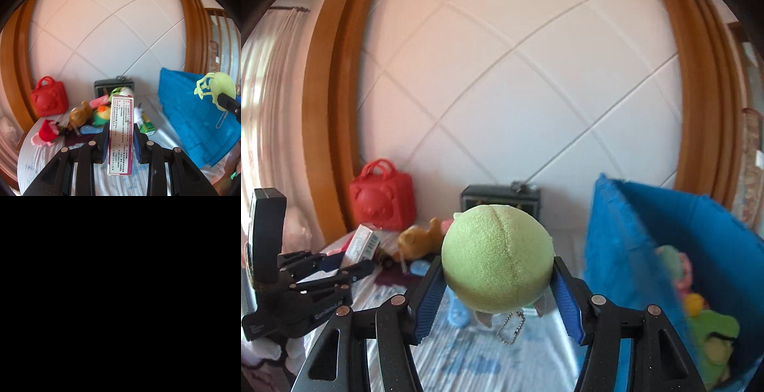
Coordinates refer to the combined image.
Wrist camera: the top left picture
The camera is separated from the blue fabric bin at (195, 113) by 0.248 meters.
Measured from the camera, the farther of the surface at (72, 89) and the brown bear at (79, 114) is the surface at (72, 89).
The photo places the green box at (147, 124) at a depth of 0.436 meters.
